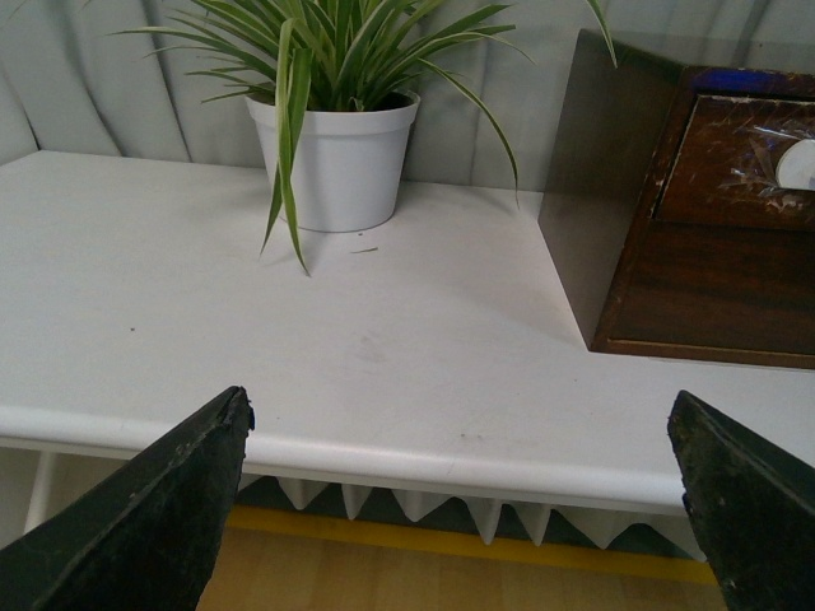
The off-center distance of the chest located at [662, 273] from the gripper centerline is 174 millimeters to the right.
In this image, the depth of the chest located at [662, 273] is roughly 360 millimeters.
